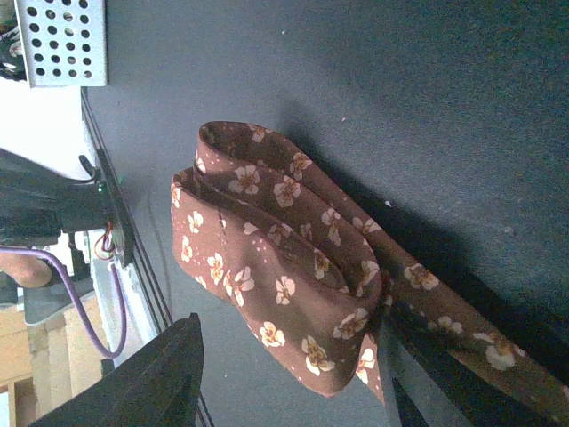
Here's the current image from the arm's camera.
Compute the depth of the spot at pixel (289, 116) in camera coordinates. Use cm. 13.7 centimetres.
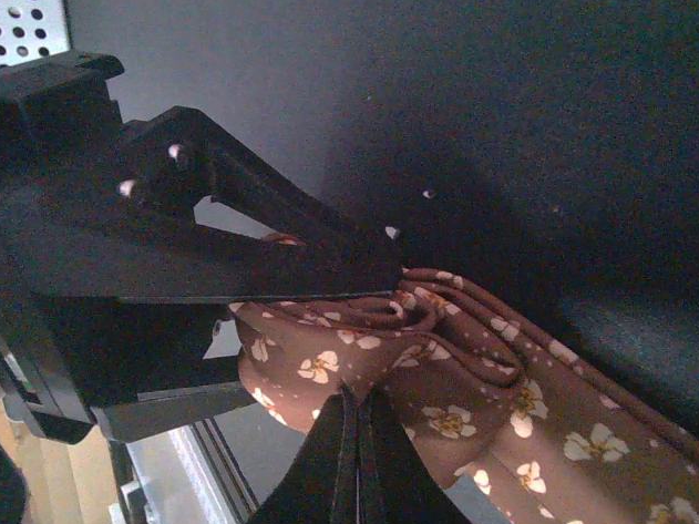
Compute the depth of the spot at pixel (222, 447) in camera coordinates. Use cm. 29.5 centimetres.
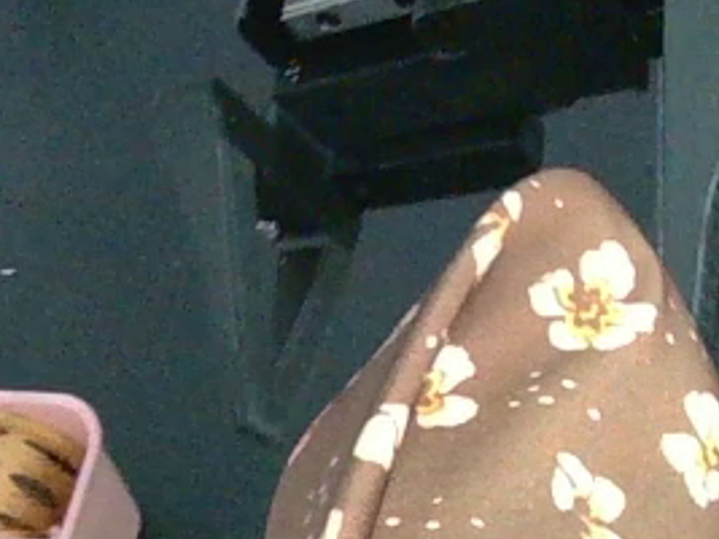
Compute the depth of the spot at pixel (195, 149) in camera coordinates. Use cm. 23.1 centimetres.
